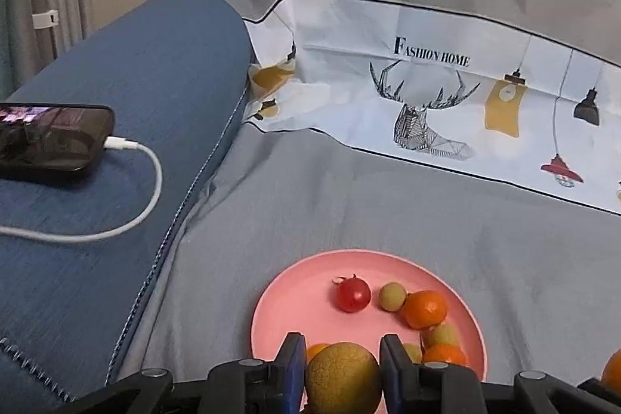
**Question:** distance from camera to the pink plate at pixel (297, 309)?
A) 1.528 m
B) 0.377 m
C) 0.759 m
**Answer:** B) 0.377 m

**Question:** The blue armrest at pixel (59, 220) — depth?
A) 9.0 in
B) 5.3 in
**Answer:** A) 9.0 in

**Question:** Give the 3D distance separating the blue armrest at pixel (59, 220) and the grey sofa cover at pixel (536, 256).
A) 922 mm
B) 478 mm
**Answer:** B) 478 mm

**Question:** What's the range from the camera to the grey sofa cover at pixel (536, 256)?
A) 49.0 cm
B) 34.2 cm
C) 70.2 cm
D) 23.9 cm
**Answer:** A) 49.0 cm

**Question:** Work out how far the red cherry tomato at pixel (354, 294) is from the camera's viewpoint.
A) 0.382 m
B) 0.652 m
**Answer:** A) 0.382 m

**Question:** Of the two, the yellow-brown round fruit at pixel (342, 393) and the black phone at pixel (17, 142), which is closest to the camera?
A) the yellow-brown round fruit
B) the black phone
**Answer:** A) the yellow-brown round fruit

